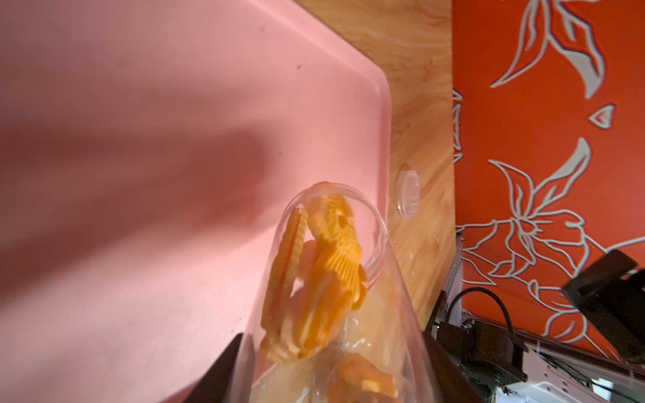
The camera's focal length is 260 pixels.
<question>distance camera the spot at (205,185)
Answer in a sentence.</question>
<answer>The spot at (205,185) has a depth from the camera of 14.1 cm.</answer>
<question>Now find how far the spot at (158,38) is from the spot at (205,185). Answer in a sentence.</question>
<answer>Measured point to point, the spot at (205,185) and the spot at (158,38) are 6.7 cm apart.</answer>
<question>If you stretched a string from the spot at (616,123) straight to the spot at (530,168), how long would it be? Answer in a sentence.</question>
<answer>Measured point to point, the spot at (616,123) and the spot at (530,168) are 15.4 cm apart.</answer>
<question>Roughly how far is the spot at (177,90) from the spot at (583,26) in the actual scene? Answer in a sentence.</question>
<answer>The distance separating the spot at (177,90) and the spot at (583,26) is roughly 68.9 cm.</answer>
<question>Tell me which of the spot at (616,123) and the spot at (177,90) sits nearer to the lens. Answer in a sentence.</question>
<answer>Depth-wise, of the spot at (616,123) and the spot at (177,90), the nearer is the spot at (177,90).</answer>
